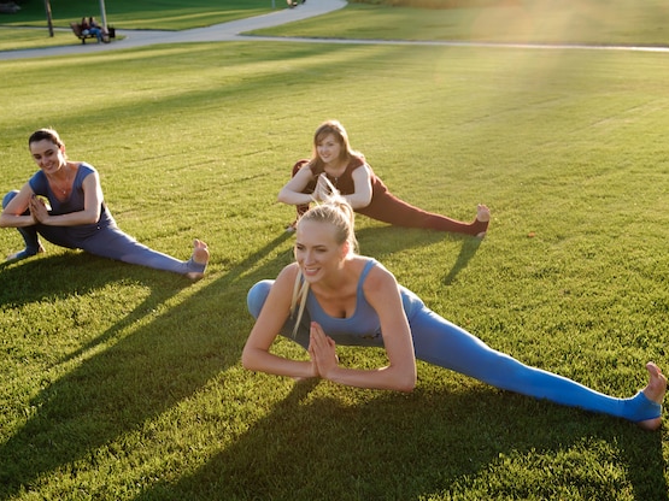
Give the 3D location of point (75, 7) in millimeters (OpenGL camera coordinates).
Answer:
(-24693, 23139, -60293)

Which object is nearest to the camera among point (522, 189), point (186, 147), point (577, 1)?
point (522, 189)

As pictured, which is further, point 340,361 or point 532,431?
point 340,361

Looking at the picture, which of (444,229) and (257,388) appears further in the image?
(444,229)

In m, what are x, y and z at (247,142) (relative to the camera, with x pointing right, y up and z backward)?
(-1.51, 1.88, -11.05)

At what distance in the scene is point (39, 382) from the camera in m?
4.12

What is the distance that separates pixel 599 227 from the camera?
6.61 m

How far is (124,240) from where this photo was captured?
5929mm

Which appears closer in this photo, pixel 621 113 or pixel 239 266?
pixel 239 266

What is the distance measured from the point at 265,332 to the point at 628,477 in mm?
1970

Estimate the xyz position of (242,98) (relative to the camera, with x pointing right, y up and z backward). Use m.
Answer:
(-2.26, 3.76, -15.64)

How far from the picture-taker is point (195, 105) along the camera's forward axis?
1477 centimetres

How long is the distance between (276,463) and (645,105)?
42.6 ft

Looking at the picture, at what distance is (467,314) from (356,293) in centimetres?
173

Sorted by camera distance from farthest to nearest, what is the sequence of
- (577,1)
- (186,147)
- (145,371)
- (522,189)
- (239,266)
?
(577,1), (186,147), (522,189), (239,266), (145,371)

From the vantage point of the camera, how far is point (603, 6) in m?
45.5

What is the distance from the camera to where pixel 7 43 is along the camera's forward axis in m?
31.3

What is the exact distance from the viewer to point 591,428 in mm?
3508

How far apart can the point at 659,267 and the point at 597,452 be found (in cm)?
280

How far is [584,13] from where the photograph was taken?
137 feet

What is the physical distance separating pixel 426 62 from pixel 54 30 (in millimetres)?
28677

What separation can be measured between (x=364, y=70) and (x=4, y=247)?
15856 millimetres

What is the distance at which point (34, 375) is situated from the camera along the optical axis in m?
4.21
